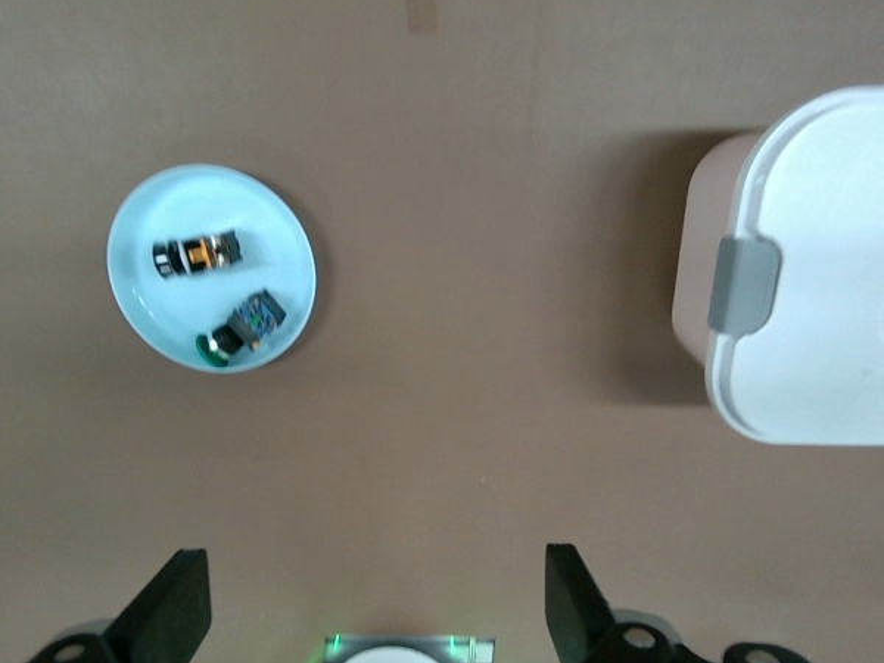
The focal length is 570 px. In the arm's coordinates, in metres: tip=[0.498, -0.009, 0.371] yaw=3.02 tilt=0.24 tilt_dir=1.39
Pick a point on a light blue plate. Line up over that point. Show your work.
Light blue plate: pixel (187, 201)
Spot straight below the gripper: (411, 272)
Error right in the picture ≈ -0.196 m
Error up in the picture ≈ 0.069 m
Picture right, in the arm's axes = (cos(yaw), sin(yaw)) = (cos(3.02), sin(3.02)) = (-0.993, 0.121)
Picture up, in the arm's axes = (-sin(yaw), cos(yaw)) = (-0.121, -0.993)
Move = error right × picture right + error up × picture up = -0.196 × (-0.993, 0.121) + 0.069 × (-0.121, -0.993) = (0.186, -0.092) m
Goal = tip + move = (0.498, -0.009) + (0.186, -0.092) = (0.684, -0.101) m
Length of the move = √(0.186² + (-0.092)²) = 0.208 m
Already lined up (within 0.02 m)? 0.208 ≥ 0.02, so no
